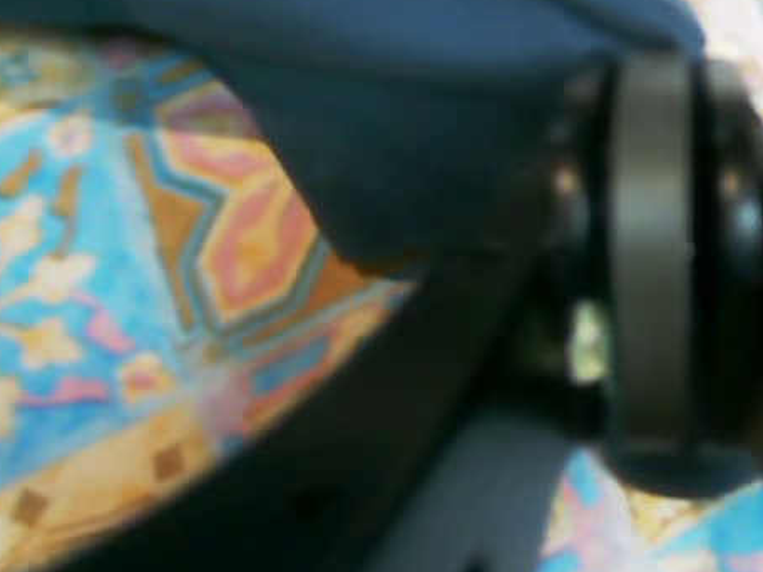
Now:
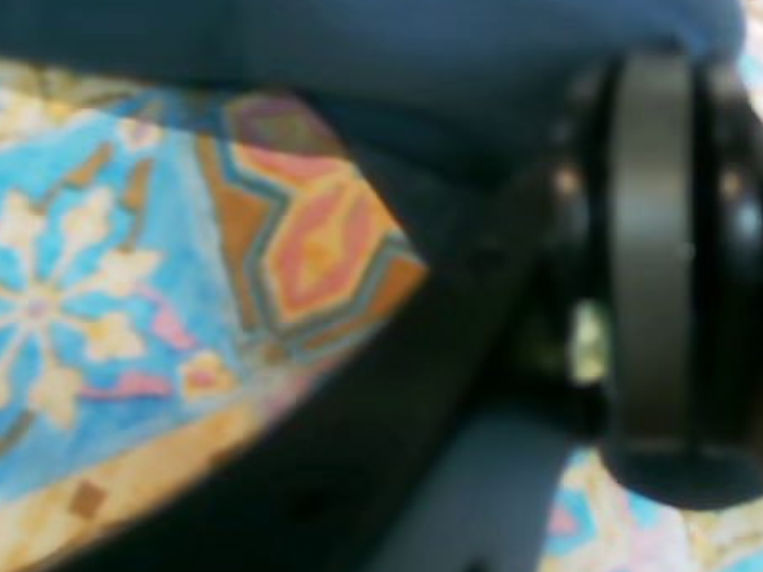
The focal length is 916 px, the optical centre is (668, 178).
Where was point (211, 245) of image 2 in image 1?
[146, 247]
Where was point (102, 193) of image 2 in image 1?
[33, 200]
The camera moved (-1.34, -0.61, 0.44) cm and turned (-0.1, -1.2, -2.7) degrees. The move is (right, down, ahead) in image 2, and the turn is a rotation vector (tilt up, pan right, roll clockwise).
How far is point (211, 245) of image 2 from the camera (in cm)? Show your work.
In image 1: (146, 247)
Lens distortion: small
With the camera's turn undone = (146, 247) rotated by (0.1, 1.2, 2.7) degrees = (169, 221)
Shift in x = 169 - 211 = -42 px
Pixels from centre = 169 - 668 = -499 px
Depth = (focal length * move right - pixels from centre * move ahead) / shift = (916 * (-1.34) - (-499) * 0.44) / (-42) = (-1227.44 - (-219.56)) / (-42) = -1007.88 / (-42) = 24.0 cm
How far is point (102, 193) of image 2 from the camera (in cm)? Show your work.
In image 1: (33, 200)
Lens distortion: small
With the camera's turn undone = (33, 200) rotated by (0.1, 1.2, 2.7) degrees = (61, 169)
Shift in x = 61 - 102 = -41 px
Pixels from centre = 61 - 668 = -607 px
Depth = (focal length * move right - pixels from centre * move ahead) / shift = (916 * (-1.34) - (-607) * 0.44) / (-41) = (-1227.44 - (-267.08)) / (-41) = -960.36 / (-41) = 23.4 cm
